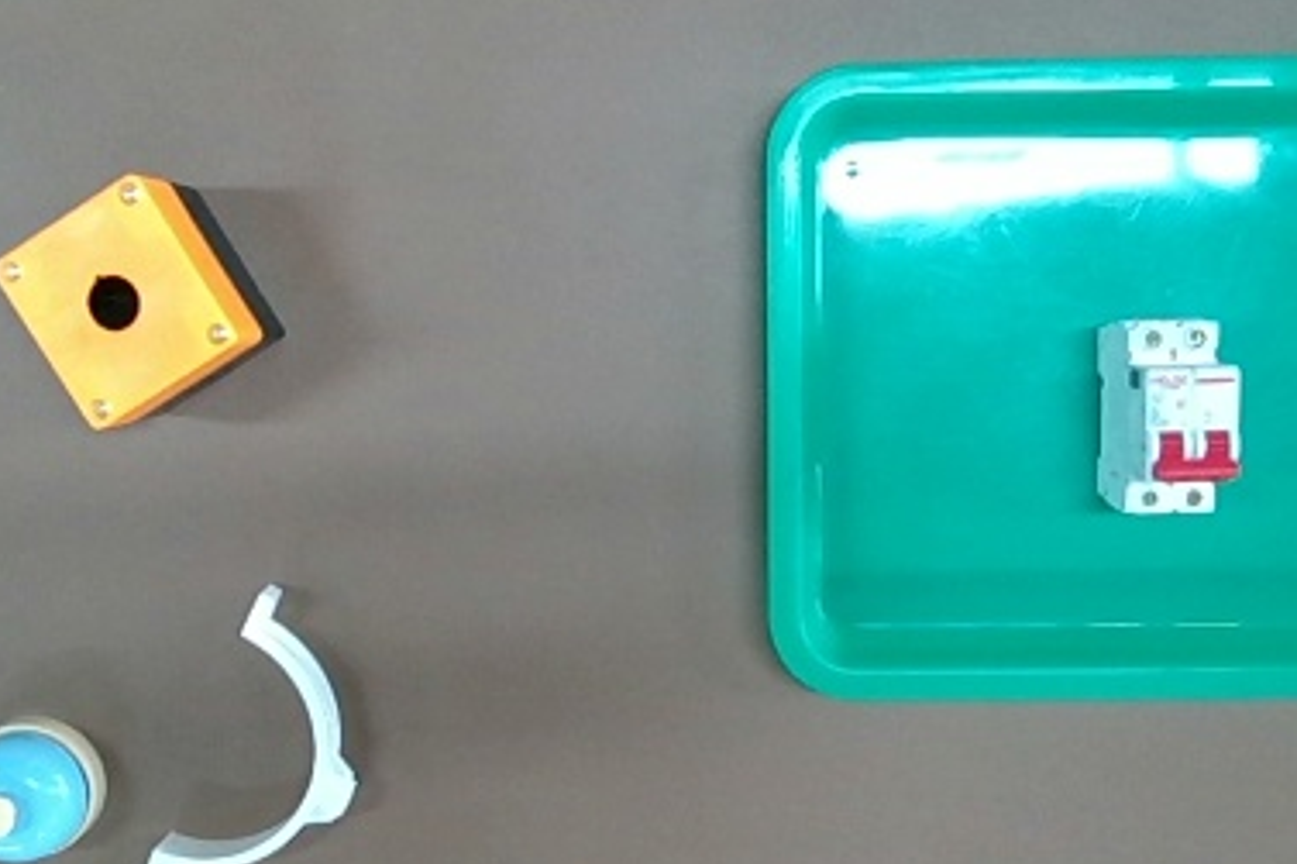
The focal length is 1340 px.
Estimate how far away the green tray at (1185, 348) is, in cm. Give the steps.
Actual size ≈ 26.3 cm
Opposite edges: (1185, 60), (1185, 697)
Apparent size = 697 − 60 = 637 px
Distance = focal length × actual size ÷ apparent size = 1340 × 26.3 ÷ 637 = 55.3 cm
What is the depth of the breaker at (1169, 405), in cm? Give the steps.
Actual size ≈ 7.7 cm
Opposite edges: (1169, 321), (1169, 514)
Apparent size = 514 − 321 = 193 px
Distance = focal length × actual size ÷ apparent size = 1340 × 7.7 ÷ 193 = 53.5 cm
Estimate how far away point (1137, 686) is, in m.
0.56
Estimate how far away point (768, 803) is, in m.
0.61
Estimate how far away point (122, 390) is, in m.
0.53
